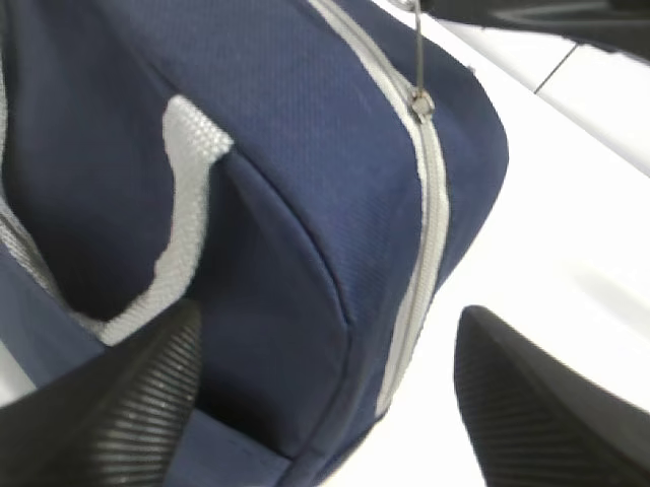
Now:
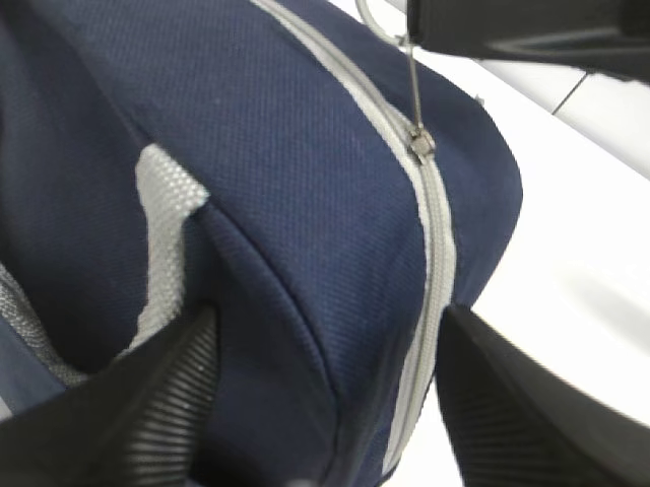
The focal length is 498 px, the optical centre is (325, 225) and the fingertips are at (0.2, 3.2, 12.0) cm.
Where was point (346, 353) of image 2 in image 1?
[356, 285]
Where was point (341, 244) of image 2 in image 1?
[352, 190]
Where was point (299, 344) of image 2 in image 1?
[315, 276]
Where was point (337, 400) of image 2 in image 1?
[348, 326]
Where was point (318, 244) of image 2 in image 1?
[332, 189]
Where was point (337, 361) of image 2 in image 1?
[349, 292]
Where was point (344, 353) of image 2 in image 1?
[355, 285]
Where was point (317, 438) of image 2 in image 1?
[327, 366]
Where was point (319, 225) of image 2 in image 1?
[332, 173]
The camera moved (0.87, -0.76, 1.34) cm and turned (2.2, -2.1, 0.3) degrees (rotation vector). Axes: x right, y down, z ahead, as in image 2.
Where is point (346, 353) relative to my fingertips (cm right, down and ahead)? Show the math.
In image 1: (356, 285)
Lens distortion: small
With the camera's turn undone = (356, 285) rotated by (-2.2, 2.1, -0.3) degrees = (375, 304)
Shift in y = 304 − 353 = -49 px
Pixels from centre = 304 − 225 = 79 px
Depth = (focal length × move down − pixels from centre × move ahead) / shift = (498 × (-0.76) − 79 × 1.34) / (-49) = (-378.48 − 105.86) / (-49) = -484.34 / (-49) = 9.9 cm
Right of the camera = (x − centre x) × depth / focal length = (346 − 325) × 9.9 / 498 = 0.4 cm
Down from the camera = (y − centre y) × depth / focal length = (353 − 225) × 9.9 / 498 = 2.5 cm
From the fingertips = (right, down, depth) − fingertips = (0.4, 2.5, 9.9) − (0.2, 3.2, 12.0) = (0.2, -0.7, -2.1) cm
Between the fingers? maybe
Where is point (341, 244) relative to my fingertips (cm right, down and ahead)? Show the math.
In image 1: (352, 190)
Lens distortion: small
With the camera's turn undone = (352, 190) rotated by (-2.2, 2.1, -0.3) degrees = (370, 209)
Shift in y = 209 − 244 = -35 px
Pixels from centre = 209 − 225 = -16 px
Depth = (focal length × move down − pixels from centre × move ahead) / shift = (498 × (-0.76) − (-16) × 1.34) / (-35) = (-378.48 − (-21.44)) / (-35) = -357.04 / (-35) = 10.2 cm
Right of the camera = (x − centre x) × depth / focal length = (341 − 325) × 10.2 / 498 = 0.3 cm
Down from the camera = (y − centre y) × depth / focal length = (244 − 225) × 10.2 / 498 = 0.4 cm
From the fingertips = (right, down, depth) − fingertips = (0.3, 0.4, 10.2) − (0.2, 3.2, 12.0) = (0.1, -2.8, -1.8) cm
Between the fingers? no
